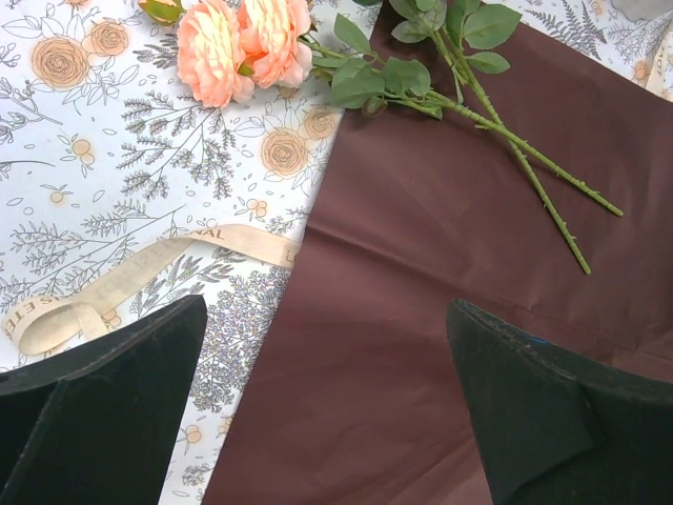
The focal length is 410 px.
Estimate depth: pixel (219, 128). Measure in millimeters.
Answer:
336 millimeters.
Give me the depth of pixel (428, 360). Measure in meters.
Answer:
0.372 meters.
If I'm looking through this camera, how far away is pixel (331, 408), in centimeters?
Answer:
35.4 centimeters.
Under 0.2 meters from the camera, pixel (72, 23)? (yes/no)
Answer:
No.
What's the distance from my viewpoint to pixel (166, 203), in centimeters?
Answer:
32.8 centimeters.
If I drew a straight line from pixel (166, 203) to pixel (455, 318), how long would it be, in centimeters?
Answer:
26.3 centimeters.
